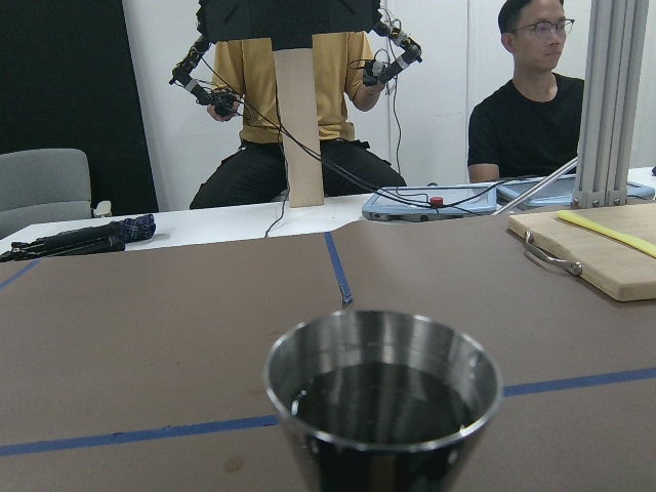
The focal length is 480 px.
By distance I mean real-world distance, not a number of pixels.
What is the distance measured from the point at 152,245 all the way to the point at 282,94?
0.488 m

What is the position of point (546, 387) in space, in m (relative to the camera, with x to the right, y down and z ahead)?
(0.143, 0.091, 0.311)

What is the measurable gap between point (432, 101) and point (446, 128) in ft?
0.536

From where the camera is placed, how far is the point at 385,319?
0.270 meters

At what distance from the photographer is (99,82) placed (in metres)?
2.182

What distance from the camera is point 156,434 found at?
0.297m

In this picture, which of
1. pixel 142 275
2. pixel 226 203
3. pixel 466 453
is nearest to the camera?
pixel 466 453

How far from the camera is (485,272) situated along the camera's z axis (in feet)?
1.649

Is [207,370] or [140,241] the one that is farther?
[140,241]

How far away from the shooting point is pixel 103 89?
86.27 inches

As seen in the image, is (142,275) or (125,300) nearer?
(125,300)

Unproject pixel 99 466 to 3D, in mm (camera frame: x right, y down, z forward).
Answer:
(-132, 126, 274)

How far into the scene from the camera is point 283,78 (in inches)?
46.45

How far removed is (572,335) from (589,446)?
12.6 centimetres

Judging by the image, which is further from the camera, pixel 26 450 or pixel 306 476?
pixel 26 450

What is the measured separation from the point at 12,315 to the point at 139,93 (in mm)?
2118

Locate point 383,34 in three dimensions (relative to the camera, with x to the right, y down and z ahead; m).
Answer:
(0.139, -0.541, 1.201)

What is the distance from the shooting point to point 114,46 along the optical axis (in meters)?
2.153

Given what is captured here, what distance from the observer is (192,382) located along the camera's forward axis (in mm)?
348

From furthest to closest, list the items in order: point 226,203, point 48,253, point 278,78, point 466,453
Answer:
1. point 226,203
2. point 278,78
3. point 48,253
4. point 466,453

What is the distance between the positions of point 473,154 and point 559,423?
1424 millimetres

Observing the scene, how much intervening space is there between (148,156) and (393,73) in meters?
1.462

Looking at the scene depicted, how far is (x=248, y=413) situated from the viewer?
310 mm
